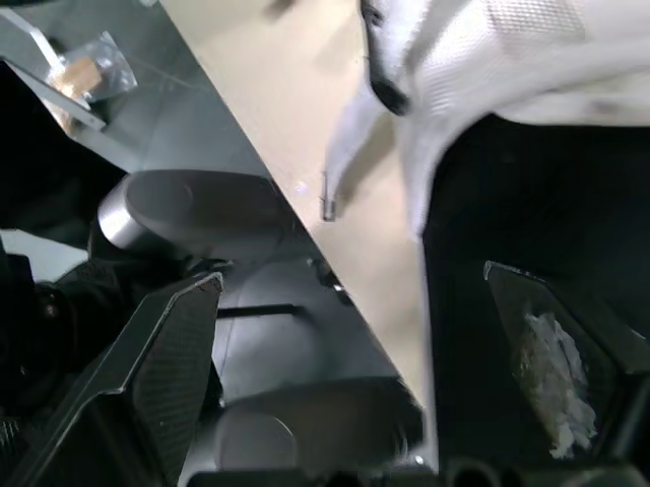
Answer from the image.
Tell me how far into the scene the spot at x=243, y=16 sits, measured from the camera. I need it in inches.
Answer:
approximately 8.9 inches
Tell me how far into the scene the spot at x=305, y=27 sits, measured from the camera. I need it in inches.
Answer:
approximately 8.1 inches
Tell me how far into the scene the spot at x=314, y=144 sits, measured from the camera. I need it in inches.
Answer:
approximately 7.3 inches
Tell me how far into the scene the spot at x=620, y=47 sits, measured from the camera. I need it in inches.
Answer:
approximately 4.7 inches
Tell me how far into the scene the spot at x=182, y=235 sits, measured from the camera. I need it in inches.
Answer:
approximately 14.0 inches
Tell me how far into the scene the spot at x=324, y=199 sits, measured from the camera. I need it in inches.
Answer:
approximately 7.0 inches
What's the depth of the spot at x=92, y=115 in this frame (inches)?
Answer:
approximately 53.4 inches
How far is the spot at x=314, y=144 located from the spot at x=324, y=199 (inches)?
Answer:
approximately 1.1 inches
